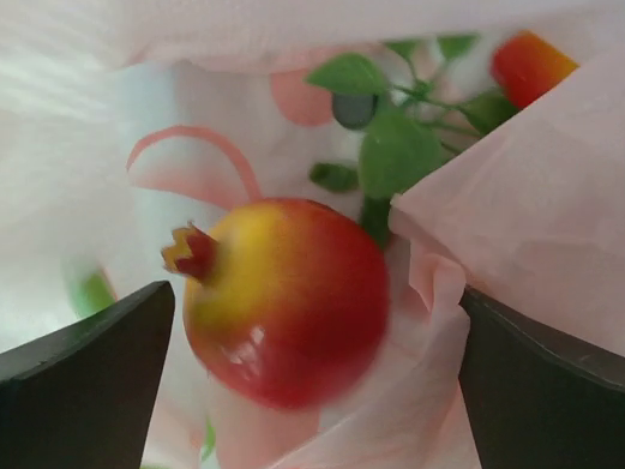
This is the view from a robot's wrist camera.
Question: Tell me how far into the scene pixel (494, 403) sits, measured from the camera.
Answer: Approximately 4.3 inches

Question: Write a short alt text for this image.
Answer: A pomegranate rests among pale folds of material, seen from a robot gripper's camera.

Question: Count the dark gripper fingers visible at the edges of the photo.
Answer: There are two dark gripper fingers.

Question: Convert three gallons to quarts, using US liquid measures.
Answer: 12 quarts

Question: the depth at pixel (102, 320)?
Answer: Approximately 4.2 inches

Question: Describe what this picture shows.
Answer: A red and yellow pomegranate sits between two dark gripper fingers on a pale surface printed with leaves and other colourful shapes, with folds of light pinkish material around it.

